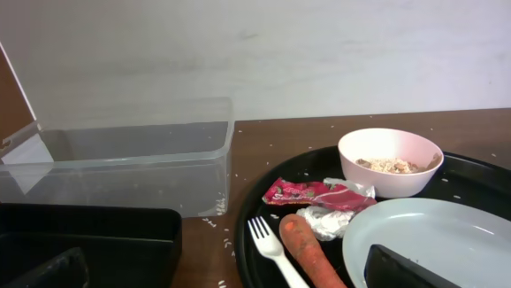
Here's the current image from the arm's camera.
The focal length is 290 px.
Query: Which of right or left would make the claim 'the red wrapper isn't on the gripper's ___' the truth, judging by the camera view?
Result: left
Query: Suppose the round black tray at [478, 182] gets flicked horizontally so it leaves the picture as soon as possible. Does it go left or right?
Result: right
